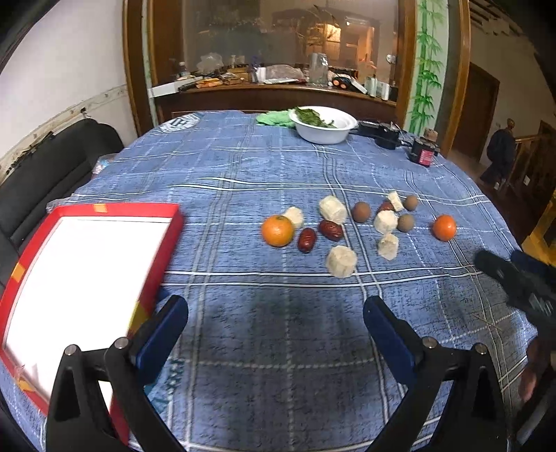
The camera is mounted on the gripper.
Point (123, 282) and point (400, 242): which one is nearer to the camera? -> point (123, 282)
distance from camera to point (447, 307)? (in cm) Digits only. -> 15.4
What's the straight distance from point (447, 307) over to point (161, 158)? (in cm) Digits only. -> 51.4
whats closer to the camera point (341, 113) or point (216, 274) -> point (216, 274)
